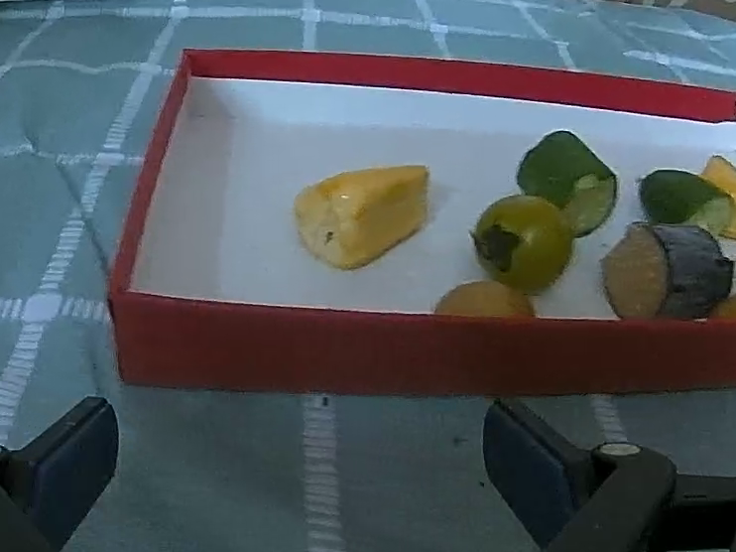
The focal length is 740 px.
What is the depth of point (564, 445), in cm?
11.0
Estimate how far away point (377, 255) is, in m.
0.261
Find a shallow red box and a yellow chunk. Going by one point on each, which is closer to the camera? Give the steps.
Shallow red box: at (207, 218), depth: about 27.8 cm
Yellow chunk: at (350, 218), depth: about 24.4 cm
Compare the depths: 24.4 < 27.8
Answer: yellow chunk
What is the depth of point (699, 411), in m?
0.208
